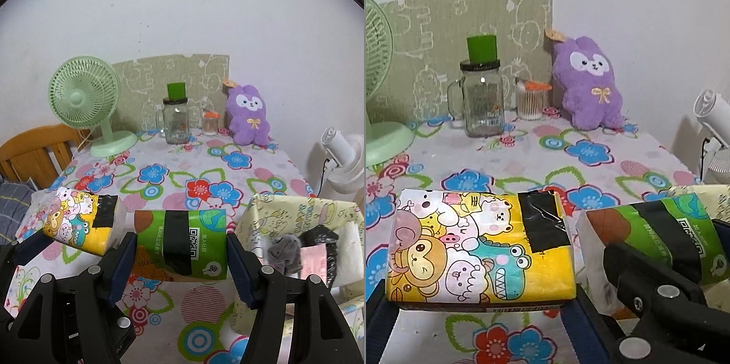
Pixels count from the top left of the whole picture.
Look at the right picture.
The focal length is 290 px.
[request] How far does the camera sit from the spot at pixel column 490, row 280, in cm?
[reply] 9.9 centimetres.
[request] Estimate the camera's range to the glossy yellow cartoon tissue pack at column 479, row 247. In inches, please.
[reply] 4.1 inches.
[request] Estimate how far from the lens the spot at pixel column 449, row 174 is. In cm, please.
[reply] 40.6 centimetres.
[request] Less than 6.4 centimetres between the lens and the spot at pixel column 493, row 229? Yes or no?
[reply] No.
